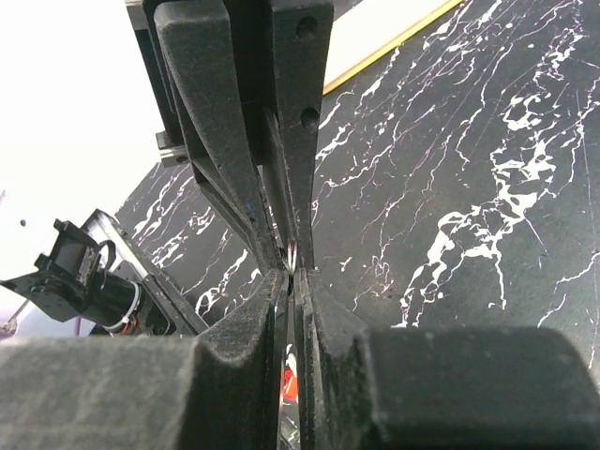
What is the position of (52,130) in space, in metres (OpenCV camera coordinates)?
(-0.425, -0.168, 0.626)

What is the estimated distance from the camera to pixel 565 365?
0.106ft

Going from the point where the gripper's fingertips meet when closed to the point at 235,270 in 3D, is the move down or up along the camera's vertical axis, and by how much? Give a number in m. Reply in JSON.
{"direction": "down", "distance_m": 0.030}

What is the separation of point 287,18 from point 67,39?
64.6 centimetres

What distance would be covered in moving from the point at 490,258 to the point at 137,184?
0.630 metres

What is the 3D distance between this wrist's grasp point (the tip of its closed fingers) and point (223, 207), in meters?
0.054

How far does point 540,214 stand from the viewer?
26.9cm

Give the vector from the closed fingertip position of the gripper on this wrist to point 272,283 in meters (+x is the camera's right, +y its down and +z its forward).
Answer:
(-0.001, 0.001, -0.027)

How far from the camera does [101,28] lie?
1.995 ft

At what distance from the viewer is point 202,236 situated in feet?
1.594

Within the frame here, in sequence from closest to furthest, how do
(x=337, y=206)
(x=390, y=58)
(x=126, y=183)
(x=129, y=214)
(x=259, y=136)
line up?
(x=259, y=136), (x=337, y=206), (x=390, y=58), (x=129, y=214), (x=126, y=183)

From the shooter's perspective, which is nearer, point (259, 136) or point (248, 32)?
point (248, 32)

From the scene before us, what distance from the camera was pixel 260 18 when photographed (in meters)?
0.124

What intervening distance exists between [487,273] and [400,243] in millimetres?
74

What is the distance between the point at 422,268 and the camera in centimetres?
29.6

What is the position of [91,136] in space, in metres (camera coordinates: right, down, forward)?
(-0.379, -0.167, 0.663)

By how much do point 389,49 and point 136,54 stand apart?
17.61 inches

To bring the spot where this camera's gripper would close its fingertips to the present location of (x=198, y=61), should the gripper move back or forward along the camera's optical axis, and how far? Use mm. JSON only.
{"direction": "back", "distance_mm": 33}

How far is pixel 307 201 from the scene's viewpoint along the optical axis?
6.12 inches

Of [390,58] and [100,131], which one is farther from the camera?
[100,131]

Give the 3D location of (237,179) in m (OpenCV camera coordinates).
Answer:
(-0.025, -0.019, 0.144)

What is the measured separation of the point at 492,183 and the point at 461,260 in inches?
2.89

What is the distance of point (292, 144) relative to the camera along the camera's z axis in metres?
0.145

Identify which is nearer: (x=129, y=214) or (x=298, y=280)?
(x=298, y=280)

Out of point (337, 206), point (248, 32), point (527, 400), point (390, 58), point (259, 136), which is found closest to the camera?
point (527, 400)

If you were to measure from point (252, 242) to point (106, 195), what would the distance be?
65.8 centimetres

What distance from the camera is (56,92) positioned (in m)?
0.608
